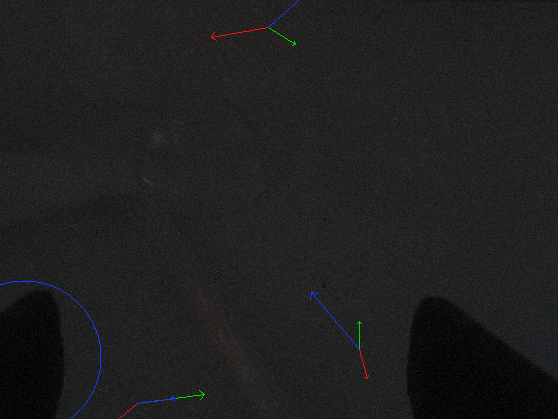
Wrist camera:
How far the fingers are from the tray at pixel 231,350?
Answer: 19.4 cm.
